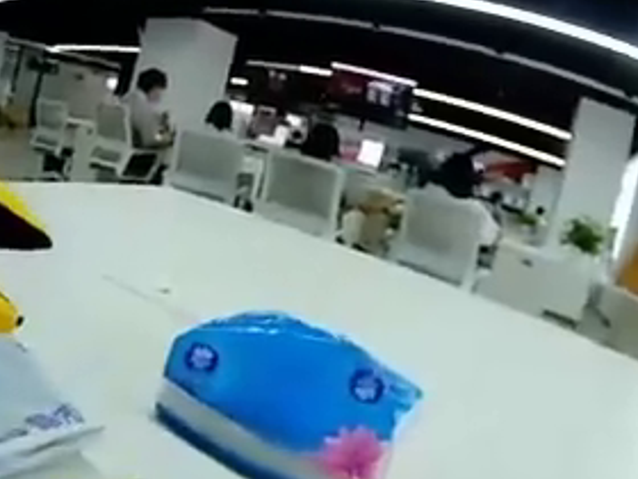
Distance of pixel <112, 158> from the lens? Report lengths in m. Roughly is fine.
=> About 3.45 m
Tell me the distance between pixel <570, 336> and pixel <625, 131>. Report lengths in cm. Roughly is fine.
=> About 482 cm
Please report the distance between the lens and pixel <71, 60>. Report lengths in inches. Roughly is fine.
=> About 179 in
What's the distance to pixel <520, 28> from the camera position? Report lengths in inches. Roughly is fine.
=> About 155 in
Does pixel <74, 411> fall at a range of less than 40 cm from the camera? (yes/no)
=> Yes
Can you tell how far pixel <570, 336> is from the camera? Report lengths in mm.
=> About 848 mm
